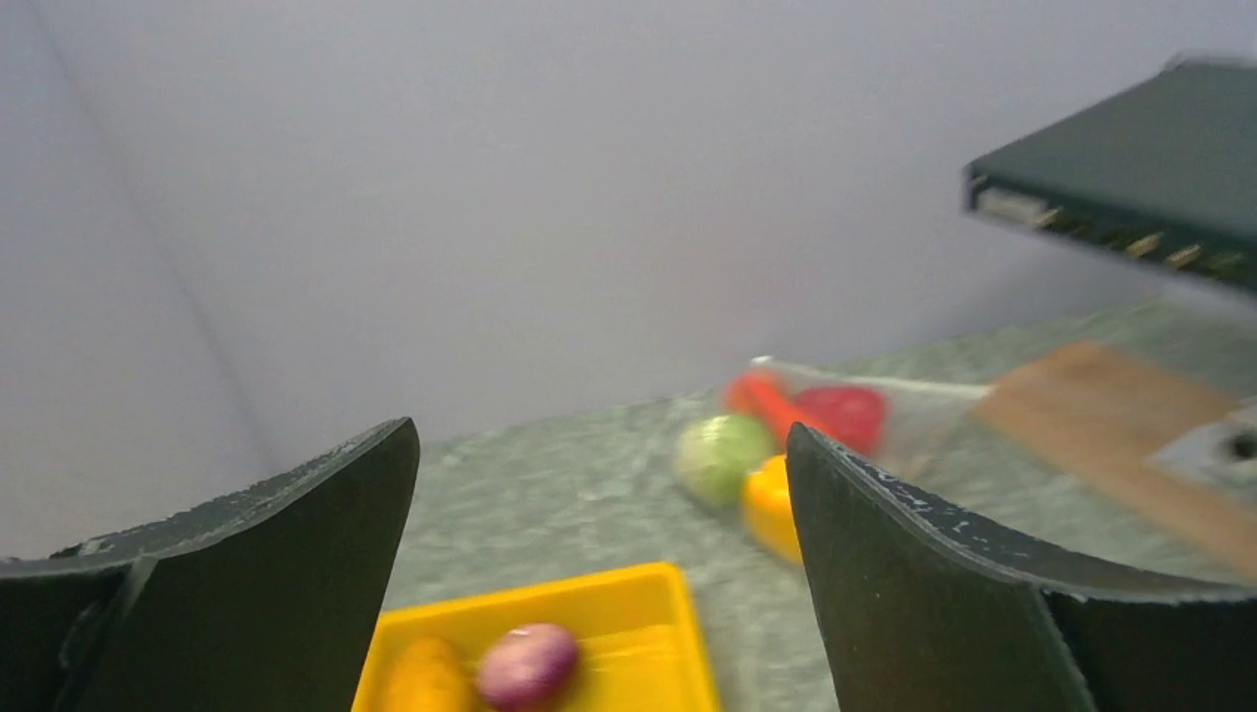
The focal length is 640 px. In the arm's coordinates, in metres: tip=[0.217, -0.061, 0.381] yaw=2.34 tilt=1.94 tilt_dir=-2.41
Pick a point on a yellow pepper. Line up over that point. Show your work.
Yellow pepper: pixel (765, 488)
Going straight down, the gripper lands: below the image
Error right in the image ~ 0.099 m
Error up in the image ~ 0.292 m
Image right, in the arm's axes = (cos(yaw), sin(yaw)) = (cos(2.34), sin(2.34)) = (-0.696, 0.718)
Image up, in the arm's axes = (-sin(yaw), cos(yaw)) = (-0.718, -0.696)
Move = error right * image right + error up * image up = 0.099 * (-0.696, 0.718) + 0.292 * (-0.718, -0.696) = (-0.279, -0.132) m
New position = tip + move = (0.217, -0.061) + (-0.279, -0.132) = (-0.062, -0.193) m
Distance to move = sqrt((-0.279)**2 + (-0.132)**2) = 0.309 m
Lined up to begin with (within 0.02 m)? 0.309 >= 0.02, so no
